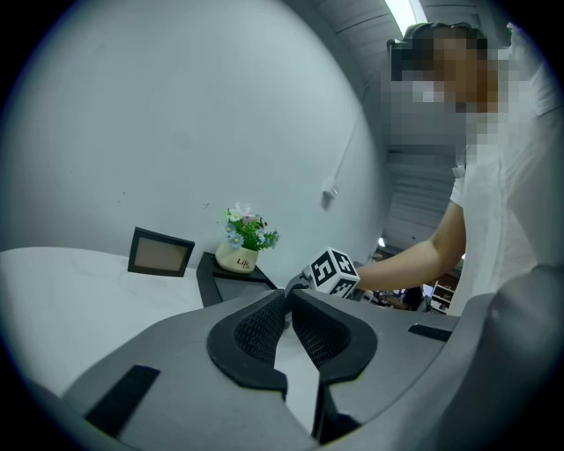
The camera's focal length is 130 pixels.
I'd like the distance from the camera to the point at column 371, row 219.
Approximately 1422 mm.
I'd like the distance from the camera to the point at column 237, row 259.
Approximately 351 mm.
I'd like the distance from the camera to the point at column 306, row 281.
Approximately 289 mm.
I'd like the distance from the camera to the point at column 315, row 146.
Approximately 590 mm.
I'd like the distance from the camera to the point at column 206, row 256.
Approximately 357 mm.
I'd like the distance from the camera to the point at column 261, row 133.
Approximately 421 mm.
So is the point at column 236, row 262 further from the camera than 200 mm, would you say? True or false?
true
